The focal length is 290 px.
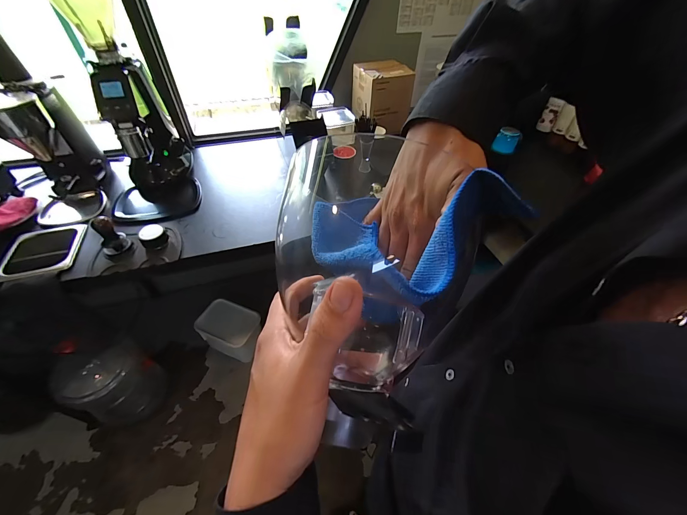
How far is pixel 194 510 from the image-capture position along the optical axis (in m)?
1.159

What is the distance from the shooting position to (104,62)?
0.743 meters

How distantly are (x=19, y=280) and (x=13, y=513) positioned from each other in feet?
3.838

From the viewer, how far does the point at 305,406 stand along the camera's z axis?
162 mm

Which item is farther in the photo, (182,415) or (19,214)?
(182,415)

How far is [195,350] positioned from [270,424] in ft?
5.424

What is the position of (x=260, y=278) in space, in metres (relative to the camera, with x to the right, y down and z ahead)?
(-0.578, 0.145, 2.028)

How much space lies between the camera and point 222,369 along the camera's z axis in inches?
59.54

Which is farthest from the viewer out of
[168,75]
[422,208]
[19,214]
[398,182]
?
[168,75]

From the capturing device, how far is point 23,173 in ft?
3.117

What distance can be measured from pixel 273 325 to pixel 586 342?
188 millimetres

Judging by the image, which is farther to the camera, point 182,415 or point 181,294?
point 181,294

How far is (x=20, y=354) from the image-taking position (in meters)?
0.915

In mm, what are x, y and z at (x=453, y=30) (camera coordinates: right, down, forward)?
(468, -961, 1241)

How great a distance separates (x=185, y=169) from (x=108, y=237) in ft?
1.334

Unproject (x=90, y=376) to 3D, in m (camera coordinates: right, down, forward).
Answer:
(-0.920, 0.431, 1.064)

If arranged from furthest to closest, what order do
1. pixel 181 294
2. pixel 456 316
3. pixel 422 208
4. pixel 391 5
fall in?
pixel 181 294 > pixel 391 5 > pixel 456 316 > pixel 422 208

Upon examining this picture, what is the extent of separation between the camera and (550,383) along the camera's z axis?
16.9 cm

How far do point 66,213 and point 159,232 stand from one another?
0.469 meters

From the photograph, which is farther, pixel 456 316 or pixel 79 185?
pixel 79 185

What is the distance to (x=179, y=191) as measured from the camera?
973 mm

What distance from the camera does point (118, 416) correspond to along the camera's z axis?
1.285 meters

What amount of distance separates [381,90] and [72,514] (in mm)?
1996
